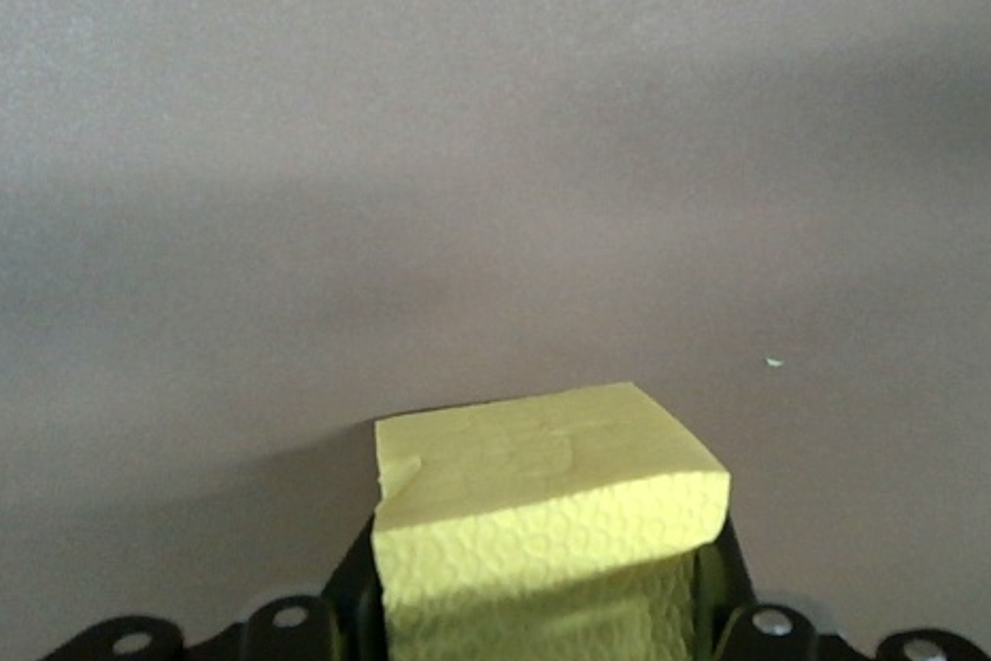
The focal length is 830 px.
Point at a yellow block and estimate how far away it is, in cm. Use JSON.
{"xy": [543, 521], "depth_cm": 12.9}
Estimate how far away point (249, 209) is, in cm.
17.1
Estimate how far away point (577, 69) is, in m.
0.176
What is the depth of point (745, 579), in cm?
13.0
